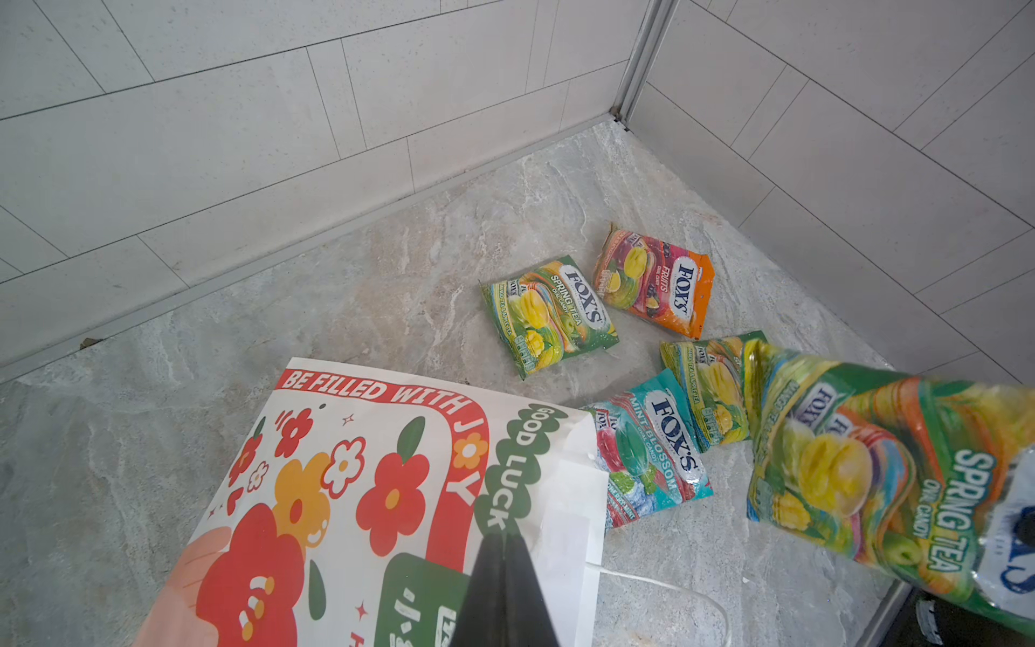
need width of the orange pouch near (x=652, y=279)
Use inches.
Around 6.4 in across.

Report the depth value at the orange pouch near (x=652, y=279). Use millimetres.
About 492 mm.

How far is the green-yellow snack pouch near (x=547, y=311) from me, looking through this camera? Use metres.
About 0.449 m.

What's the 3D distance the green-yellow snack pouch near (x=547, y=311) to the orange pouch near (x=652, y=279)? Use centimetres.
Looks like 16.1 cm.

